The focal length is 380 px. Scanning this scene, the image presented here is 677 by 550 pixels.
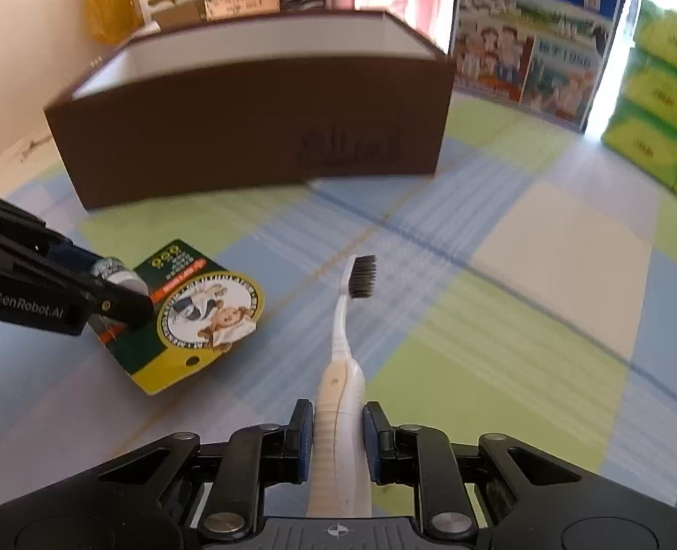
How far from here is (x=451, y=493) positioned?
0.200 ft

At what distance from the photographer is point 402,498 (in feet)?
0.53

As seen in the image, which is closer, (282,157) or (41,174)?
(282,157)

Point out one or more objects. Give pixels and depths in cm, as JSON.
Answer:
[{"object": "printed carton", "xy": [530, 37], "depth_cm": 40.6}, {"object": "brown box", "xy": [256, 120], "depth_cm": 29.3}]

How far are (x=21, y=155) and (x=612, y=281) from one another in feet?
5.60

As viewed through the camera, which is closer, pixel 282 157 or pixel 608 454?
pixel 608 454

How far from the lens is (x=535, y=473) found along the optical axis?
0.229 ft

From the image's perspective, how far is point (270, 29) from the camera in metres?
0.43

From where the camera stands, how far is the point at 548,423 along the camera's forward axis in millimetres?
187

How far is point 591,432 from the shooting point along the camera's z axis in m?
0.18

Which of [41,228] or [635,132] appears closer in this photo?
[41,228]

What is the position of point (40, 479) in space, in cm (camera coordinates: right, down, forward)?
(-17.6, 11.4, 15.1)

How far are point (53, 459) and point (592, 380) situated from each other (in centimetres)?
34.0

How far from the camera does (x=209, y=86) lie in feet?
0.86

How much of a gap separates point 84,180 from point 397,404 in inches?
12.69

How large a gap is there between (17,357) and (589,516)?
32.0 cm

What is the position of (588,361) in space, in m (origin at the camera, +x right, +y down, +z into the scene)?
(0.168, 0.053, 0.215)

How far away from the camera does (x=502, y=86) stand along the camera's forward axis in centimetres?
48.0
